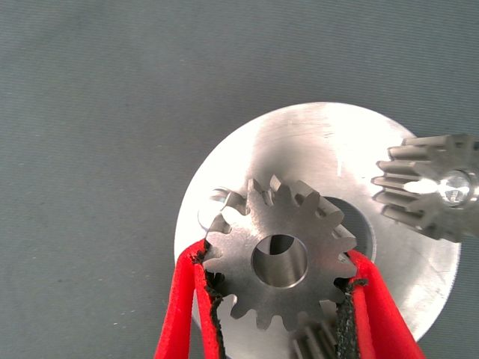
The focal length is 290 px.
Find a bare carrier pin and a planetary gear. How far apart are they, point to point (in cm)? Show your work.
Bare carrier pin: pixel (215, 198), depth ≈ 12.6 cm
Planetary gear: pixel (279, 258), depth ≈ 9.1 cm
Offset in the image plane ≈ 2.9 cm
Depth offset = 12.6 - 9.1 = 3.5 cm
Straight-line distance = √(offset in the image plane² + depth offset²) = √(2.9² + 3.5²) = 4.5 cm
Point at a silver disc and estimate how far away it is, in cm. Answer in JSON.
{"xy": [314, 149], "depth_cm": 12.4}
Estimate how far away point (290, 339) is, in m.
0.12
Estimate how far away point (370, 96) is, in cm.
13.6
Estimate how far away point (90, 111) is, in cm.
13.0
